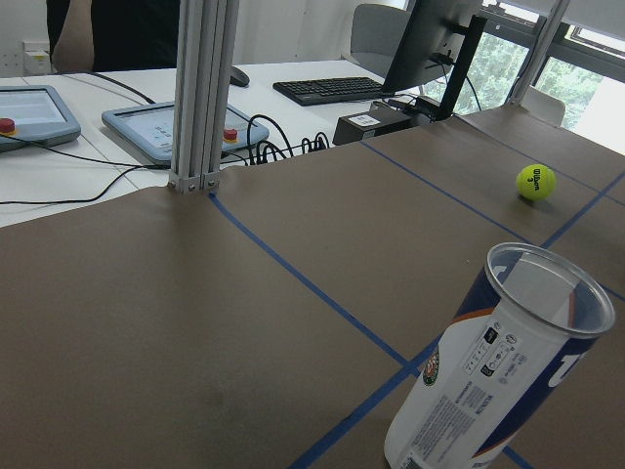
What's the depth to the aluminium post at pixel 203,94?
around 561 millimetres

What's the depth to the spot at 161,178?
around 819 millimetres

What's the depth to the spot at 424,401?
around 322 millimetres

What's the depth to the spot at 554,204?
around 895 millimetres

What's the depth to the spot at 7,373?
around 369 millimetres

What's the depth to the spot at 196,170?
around 621 millimetres

